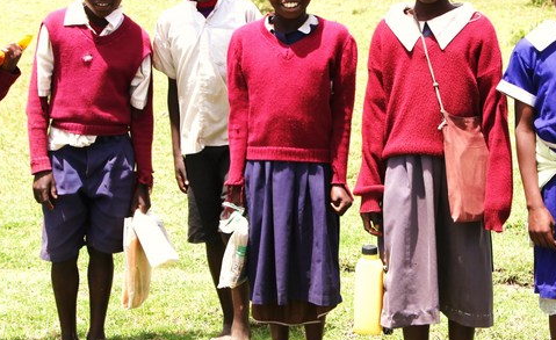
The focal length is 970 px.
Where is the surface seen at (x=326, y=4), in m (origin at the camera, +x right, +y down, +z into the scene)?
(0.69, -2.36, 13.75)

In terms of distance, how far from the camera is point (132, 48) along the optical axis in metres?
4.01

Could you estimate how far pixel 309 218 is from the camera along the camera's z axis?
3.45 m

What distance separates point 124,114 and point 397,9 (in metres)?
1.31

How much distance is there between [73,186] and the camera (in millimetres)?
3983

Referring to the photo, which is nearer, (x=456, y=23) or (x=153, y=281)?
(x=456, y=23)

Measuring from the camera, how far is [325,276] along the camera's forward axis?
11.2ft

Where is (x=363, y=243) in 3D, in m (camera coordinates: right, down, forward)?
(0.54, 0.46, 6.07)

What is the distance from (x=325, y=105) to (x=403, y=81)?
1.10 ft

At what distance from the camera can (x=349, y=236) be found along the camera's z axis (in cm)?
627

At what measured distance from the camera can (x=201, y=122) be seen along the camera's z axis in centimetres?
407

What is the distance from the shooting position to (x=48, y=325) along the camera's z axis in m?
4.78

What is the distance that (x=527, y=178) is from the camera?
3.13 meters

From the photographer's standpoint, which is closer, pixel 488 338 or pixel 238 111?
pixel 238 111

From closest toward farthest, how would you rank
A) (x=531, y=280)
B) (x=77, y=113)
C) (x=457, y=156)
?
1. (x=457, y=156)
2. (x=77, y=113)
3. (x=531, y=280)

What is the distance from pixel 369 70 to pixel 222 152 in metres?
1.03

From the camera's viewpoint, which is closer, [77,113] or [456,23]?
[456,23]

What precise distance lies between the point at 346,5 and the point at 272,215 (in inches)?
414

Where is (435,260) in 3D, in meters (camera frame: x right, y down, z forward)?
(0.53, 0.30, 3.22)

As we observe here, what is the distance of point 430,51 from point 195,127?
1.25 meters

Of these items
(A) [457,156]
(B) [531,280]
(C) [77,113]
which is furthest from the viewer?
(B) [531,280]

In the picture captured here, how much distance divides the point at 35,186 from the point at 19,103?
6003 millimetres

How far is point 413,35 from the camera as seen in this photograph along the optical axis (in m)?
3.21
